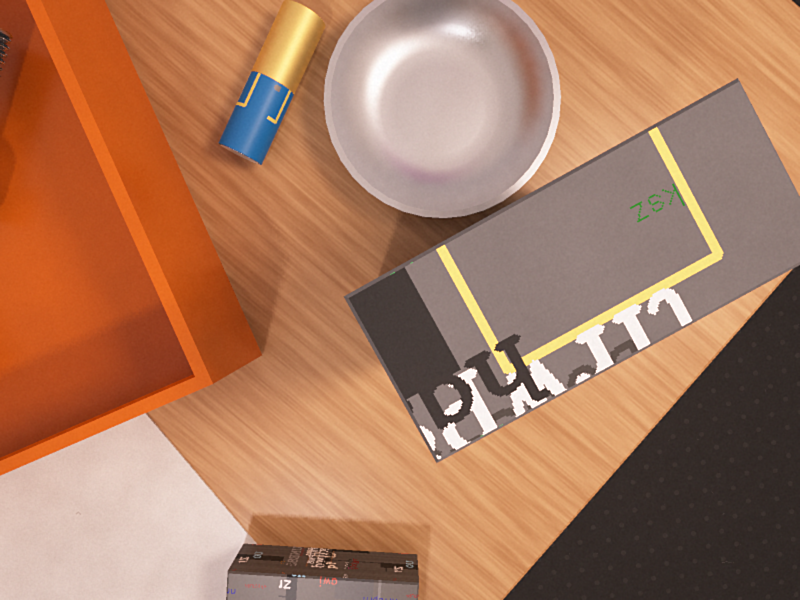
Now find how far the battery at (272, 82) is from the surface at (525, 442).
Answer:
0.20 metres
Tell me the distance from the viewpoint to the bowl at (442, 103).
Answer:
0.28 metres
In this picture, how far from the camera is the battery at (272, 82)?
Answer:
0.26 metres
For my depth test, please say which of the box at (584, 271) and the surface at (525, 442) is the farther object.
Answer:
The surface at (525, 442)
